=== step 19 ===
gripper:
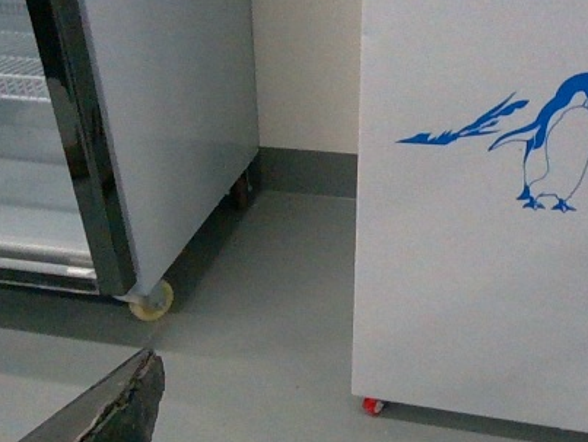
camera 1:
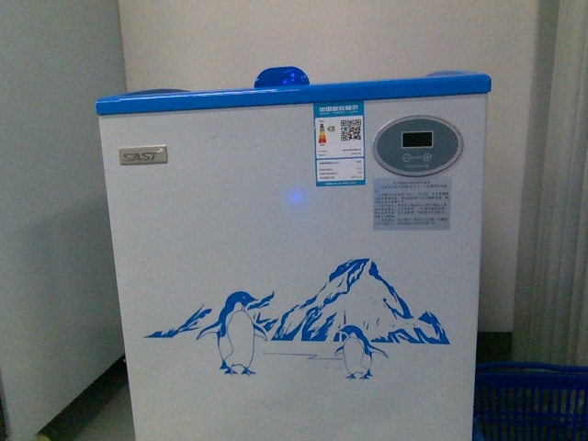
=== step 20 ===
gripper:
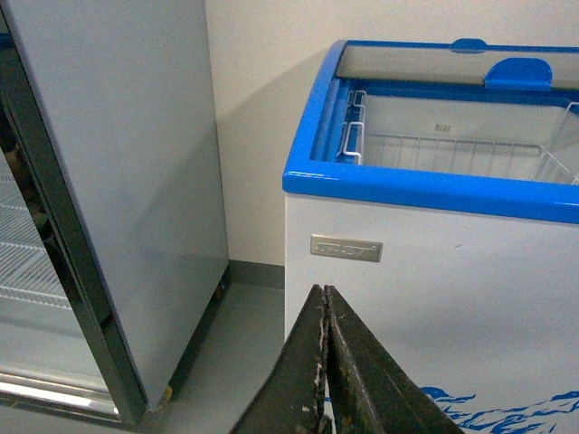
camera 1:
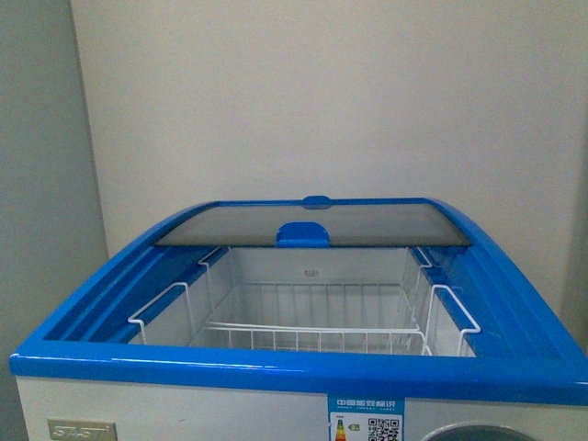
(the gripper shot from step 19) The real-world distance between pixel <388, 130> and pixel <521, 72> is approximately 11.0 centimetres.
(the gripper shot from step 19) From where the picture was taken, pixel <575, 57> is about 40.9 centimetres away.
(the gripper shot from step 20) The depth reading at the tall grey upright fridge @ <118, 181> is 58.0 centimetres.
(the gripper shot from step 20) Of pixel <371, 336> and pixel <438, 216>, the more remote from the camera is pixel <438, 216>.
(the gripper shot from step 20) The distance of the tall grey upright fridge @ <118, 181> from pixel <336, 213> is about 40.2 centimetres.
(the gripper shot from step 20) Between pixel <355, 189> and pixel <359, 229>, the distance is 4.5 centimetres.
